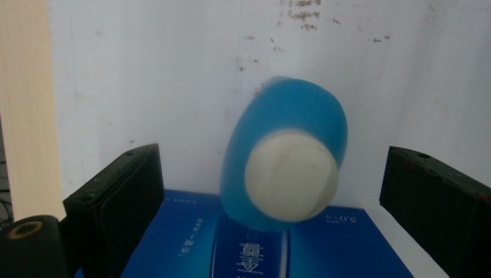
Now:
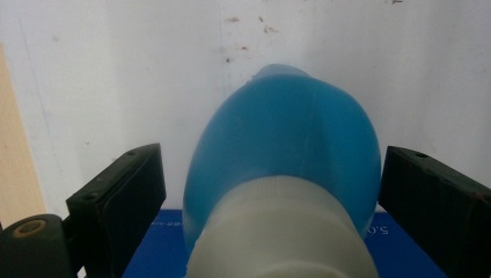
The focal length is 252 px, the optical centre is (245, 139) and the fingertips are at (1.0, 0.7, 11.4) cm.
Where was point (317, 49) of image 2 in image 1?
[314, 69]
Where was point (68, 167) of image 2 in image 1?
[89, 144]
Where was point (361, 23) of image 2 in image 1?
[350, 54]
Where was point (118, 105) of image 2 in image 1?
[143, 95]
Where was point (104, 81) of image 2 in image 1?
[134, 73]
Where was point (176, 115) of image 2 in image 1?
[192, 108]
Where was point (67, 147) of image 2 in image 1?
[91, 126]
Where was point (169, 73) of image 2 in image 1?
[190, 73]
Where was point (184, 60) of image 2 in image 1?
[205, 65]
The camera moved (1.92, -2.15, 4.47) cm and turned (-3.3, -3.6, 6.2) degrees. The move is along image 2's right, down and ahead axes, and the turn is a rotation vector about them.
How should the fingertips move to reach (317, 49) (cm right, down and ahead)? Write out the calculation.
Same point in image 1: (314, 69)
Lens distortion: small
With the camera's turn undone = (314, 69) rotated by (3.3, 3.6, -6.2) degrees = (324, 43)
Disparity in x = 324 - 317 = 7 px, too small to triangulate
Estimated depth ~ 21.6 cm
Right of the camera = (x - centre x) * depth / focal length = (317 - 245) * 21.6 / 252 = 6.2 cm
Down from the camera = (y - centre y) * depth / focal length = (49 - 139) * 21.6 / 252 = -7.7 cm
From the fingertips = (right, down, depth) - fingertips = (6.2, -7.7, 21.6) - (1.0, 0.7, 11.4) = (5.2, -8.4, 10.2) cm
Between the fingers? no
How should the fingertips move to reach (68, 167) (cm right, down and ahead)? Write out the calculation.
Same point in image 1: (89, 144)
Lens distortion: small
With the camera's turn undone = (89, 144) rotated by (3.3, 3.6, -6.2) degrees = (111, 145)
Disparity in x = 111 - 68 = 43 px
Pixels from centre = 111 - 245 = -134 px
Depth = (focal length * move right - pixels from centre * move ahead) / disparity = (252 * 1.92 - (-134) * 4.47) / 43 = (483.84 - (-598.98)) / 43 = 1082.82 / 43 = 25.2 cm
Right of the camera ~ -17.9 cm
Down from the camera ~ 2.8 cm
From the fingertips = (right, down, depth) - fingertips = (-17.9, 2.8, 25.2) - (1.0, 0.7, 11.4) = (-18.9, 2.1, 13.8) cm
Between the fingers? no
